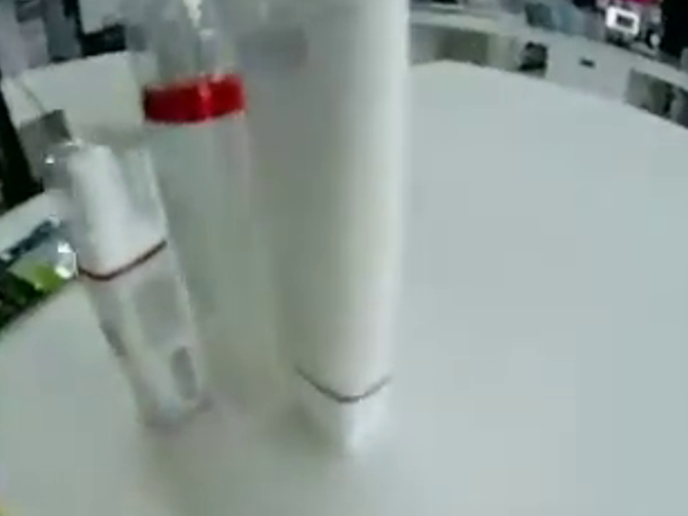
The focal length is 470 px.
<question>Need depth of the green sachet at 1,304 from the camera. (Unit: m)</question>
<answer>0.263</answer>
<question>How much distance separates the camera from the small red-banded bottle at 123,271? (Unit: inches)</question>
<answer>5.4</answer>
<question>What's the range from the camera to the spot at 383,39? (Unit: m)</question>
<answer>0.095</answer>
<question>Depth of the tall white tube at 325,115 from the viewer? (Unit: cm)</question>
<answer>10.4</answer>
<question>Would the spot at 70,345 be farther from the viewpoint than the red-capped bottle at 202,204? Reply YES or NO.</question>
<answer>YES</answer>
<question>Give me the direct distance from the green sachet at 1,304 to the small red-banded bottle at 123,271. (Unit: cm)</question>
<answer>20.9</answer>
